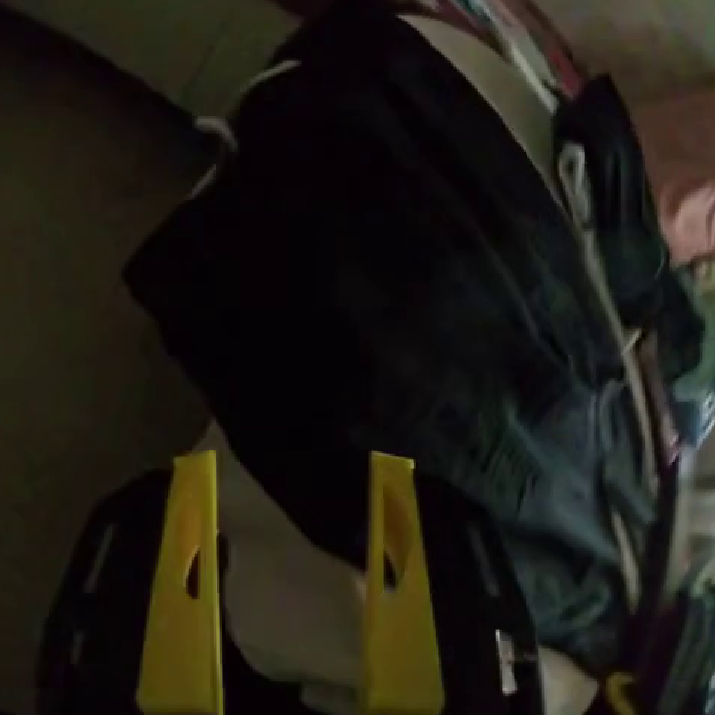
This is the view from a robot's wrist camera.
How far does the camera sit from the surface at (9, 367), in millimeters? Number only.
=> 732
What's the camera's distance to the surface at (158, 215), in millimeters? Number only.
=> 1014
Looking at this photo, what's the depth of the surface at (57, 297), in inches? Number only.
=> 32.7
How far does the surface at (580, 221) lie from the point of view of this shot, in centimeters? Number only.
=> 62.3
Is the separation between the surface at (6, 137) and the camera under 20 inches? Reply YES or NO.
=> NO
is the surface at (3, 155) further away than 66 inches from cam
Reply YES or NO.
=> NO
